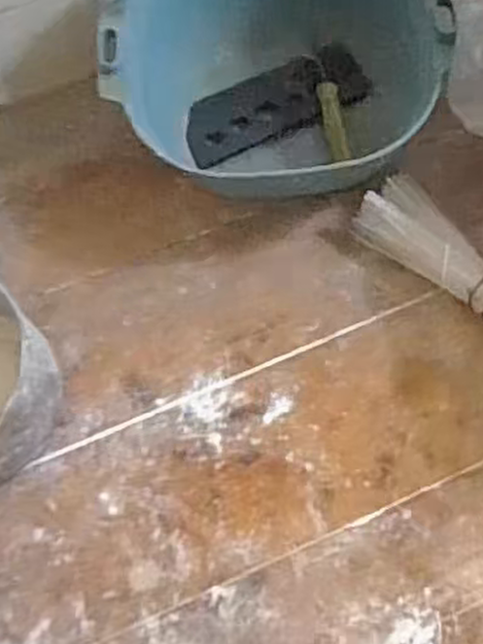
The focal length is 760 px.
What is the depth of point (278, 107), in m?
0.652
